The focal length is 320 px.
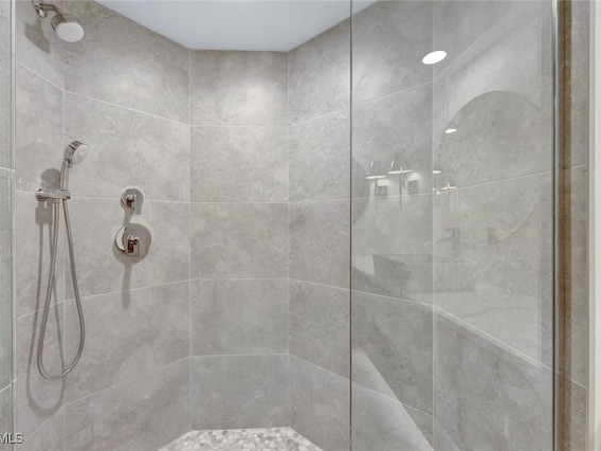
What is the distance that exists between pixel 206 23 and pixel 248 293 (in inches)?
54.9

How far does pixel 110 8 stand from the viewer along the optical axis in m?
1.45

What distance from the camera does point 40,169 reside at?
1.20 m

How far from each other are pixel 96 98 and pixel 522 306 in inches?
68.7

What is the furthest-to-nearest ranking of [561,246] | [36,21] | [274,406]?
1. [274,406]
2. [36,21]
3. [561,246]

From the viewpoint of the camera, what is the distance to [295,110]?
1785 mm

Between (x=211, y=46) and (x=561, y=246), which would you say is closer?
(x=561, y=246)

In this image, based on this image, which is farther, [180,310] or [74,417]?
[180,310]

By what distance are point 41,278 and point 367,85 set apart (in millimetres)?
1380

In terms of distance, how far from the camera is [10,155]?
21.7 inches

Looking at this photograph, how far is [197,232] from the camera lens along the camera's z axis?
1.77 m

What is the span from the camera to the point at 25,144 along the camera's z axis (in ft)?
3.73

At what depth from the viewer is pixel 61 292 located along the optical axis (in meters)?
1.30

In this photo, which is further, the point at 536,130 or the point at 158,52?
the point at 158,52

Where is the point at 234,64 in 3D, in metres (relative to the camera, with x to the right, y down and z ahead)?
(-0.37, -0.91, 1.78)

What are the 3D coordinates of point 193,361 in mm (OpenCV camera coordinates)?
(-604, 762, 1771)

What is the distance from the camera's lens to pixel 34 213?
1.17m

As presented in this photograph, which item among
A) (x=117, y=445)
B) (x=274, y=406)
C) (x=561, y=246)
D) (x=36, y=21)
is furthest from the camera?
(x=274, y=406)

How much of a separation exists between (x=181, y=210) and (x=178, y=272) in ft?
1.12

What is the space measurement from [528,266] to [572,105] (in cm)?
33

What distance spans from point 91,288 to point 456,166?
4.97 feet

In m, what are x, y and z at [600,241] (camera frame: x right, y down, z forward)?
(0.55, 0.03, 0.61)

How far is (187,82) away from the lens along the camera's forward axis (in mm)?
1757
